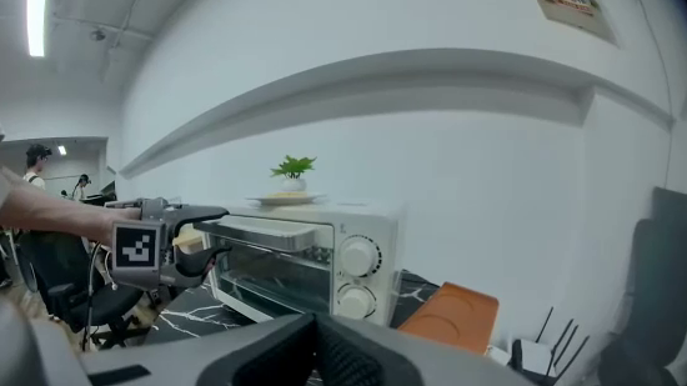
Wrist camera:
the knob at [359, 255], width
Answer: 4.5cm or so.
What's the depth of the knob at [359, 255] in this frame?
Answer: Maybe 20.9cm.
